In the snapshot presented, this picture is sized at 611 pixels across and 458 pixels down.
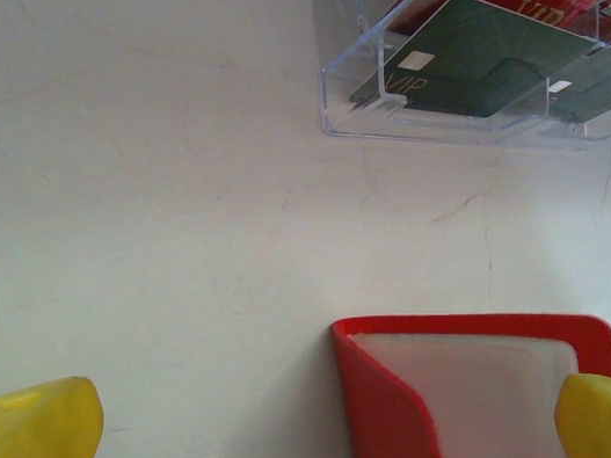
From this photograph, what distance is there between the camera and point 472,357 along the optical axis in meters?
0.13

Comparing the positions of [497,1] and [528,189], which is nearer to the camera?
[497,1]

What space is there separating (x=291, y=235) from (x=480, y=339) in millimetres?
68

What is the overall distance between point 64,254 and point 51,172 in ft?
0.07

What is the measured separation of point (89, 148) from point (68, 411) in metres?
0.07

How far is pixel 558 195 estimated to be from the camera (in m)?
0.25

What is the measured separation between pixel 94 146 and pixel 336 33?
97 millimetres

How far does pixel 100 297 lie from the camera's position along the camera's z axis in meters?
0.12

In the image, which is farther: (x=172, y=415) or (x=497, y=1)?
(x=497, y=1)

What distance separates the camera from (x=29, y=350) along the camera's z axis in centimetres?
11.4

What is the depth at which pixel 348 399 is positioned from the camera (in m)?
0.16

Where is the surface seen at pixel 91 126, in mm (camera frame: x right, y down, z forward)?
(-57, -27, 123)

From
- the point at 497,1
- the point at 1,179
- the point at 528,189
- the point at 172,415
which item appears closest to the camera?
the point at 1,179

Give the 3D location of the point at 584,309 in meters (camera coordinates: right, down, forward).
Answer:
(0.168, 0.048, 0.267)

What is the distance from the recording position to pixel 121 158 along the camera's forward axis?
5.01 inches

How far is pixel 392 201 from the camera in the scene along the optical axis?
0.599 feet

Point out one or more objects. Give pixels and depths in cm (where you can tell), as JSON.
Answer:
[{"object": "cards", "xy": [475, 57], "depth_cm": 16.0}, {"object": "clear tray", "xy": [342, 74]}]

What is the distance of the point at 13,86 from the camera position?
11.4 cm
